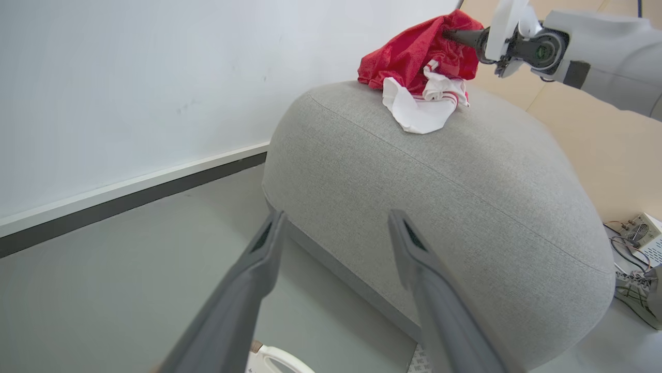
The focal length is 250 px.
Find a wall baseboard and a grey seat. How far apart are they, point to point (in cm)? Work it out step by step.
Wall baseboard: at (130, 192), depth ≈ 48.7 cm
Grey seat: at (465, 197), depth ≈ 32.3 cm
Offset across the image ≈ 57.0 cm
Depth offset = 48.7 − 32.3 = 16.4 cm
Distance = √(offset across the image² + depth offset²) = √(57.0² + 16.4²) = 59.3 cm
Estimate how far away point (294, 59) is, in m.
0.652
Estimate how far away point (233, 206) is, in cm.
61.8
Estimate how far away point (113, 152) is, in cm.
43.3
